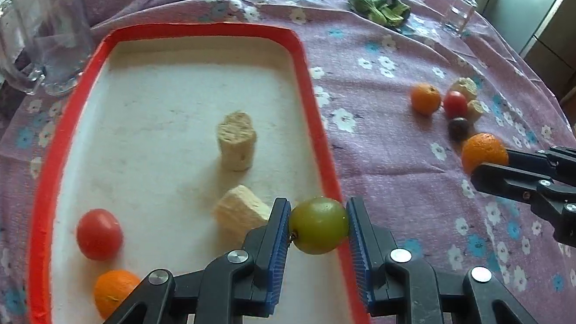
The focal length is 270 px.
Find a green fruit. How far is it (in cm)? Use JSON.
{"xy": [319, 224], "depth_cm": 10.6}
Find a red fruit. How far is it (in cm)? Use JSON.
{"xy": [99, 233], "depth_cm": 10.9}
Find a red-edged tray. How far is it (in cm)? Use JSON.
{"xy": [314, 109], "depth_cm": 21.0}
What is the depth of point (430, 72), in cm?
35.3
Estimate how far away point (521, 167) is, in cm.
15.1
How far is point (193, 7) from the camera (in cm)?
27.2
